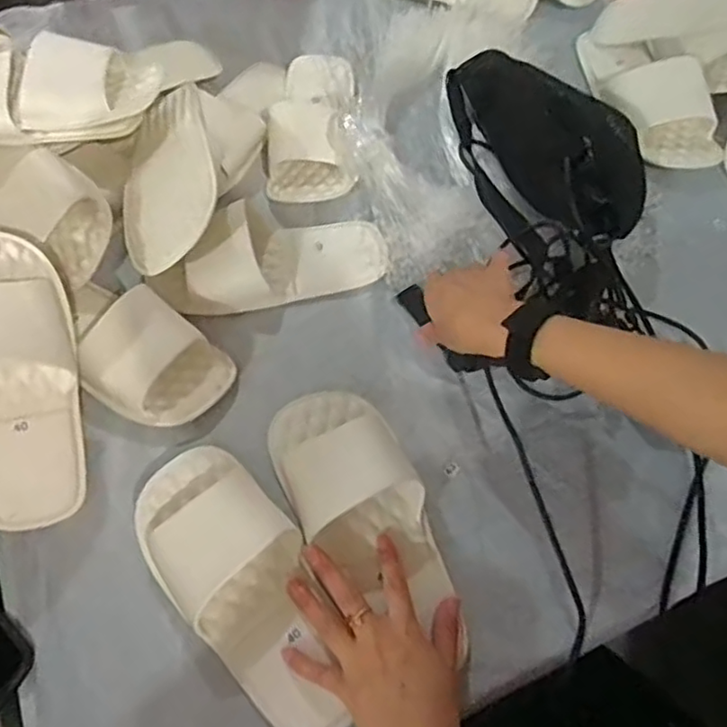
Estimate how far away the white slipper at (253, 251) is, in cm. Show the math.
Edges: (146, 280), (382, 237)
Real size across the view ≈ 23.5 cm
Size in the image = √((382 - 146)² + (280 - 237)²) = 240 px
Focal length ≈ 650 px
Distance = focal length × real size / size in the image = 650 × 23.5 / 240 = 63.6 cm
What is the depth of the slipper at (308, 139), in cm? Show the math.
Edges: (311, 54), (310, 203)
Real size across the view ≈ 16.7 cm
Size in the image = √((311 - 310)² + (203 - 54)²) = 149 px
Distance = focal length × real size / size in the image = 650 × 16.7 / 149 = 72.9 cm
